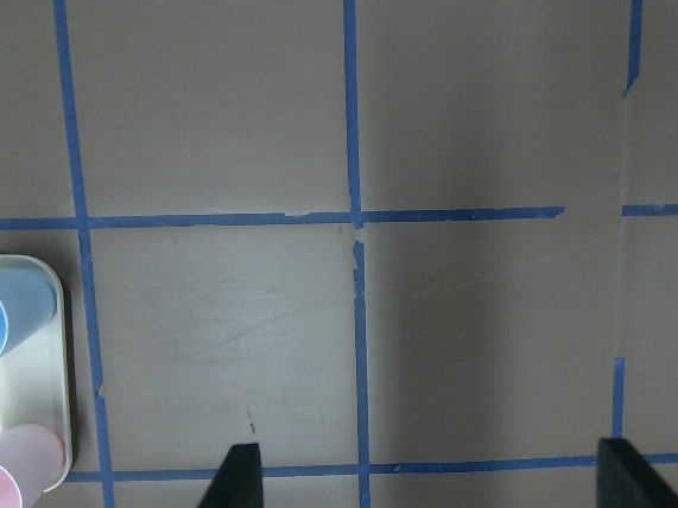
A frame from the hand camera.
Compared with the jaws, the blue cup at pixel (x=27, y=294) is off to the left.
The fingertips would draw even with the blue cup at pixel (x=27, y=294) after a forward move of 286 millimetres.
